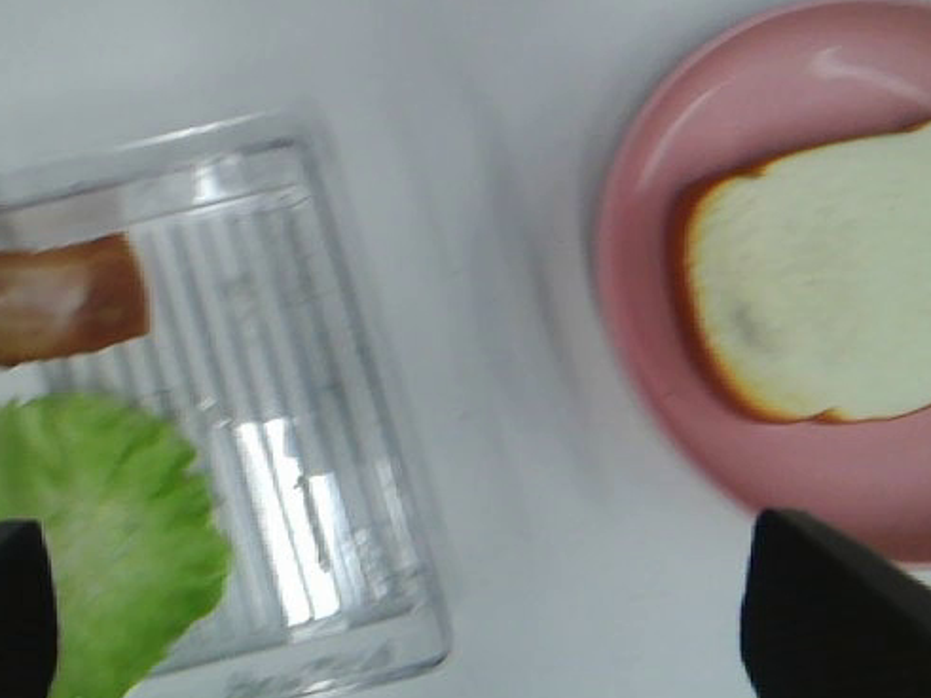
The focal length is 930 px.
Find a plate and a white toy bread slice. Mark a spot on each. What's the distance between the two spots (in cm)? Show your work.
Plate: pixel (850, 65), depth ≈ 34.6 cm
White toy bread slice: pixel (846, 264), depth ≈ 32.9 cm
Offset across the image ≈ 7.5 cm
Depth offset = 34.6 − 32.9 = 1.7 cm
Straight-line distance = √(offset across the image² + depth offset²) = √(7.5² + 1.7²) = 7.7 cm
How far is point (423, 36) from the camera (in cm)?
35.6
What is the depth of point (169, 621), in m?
0.31
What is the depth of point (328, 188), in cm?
35.6
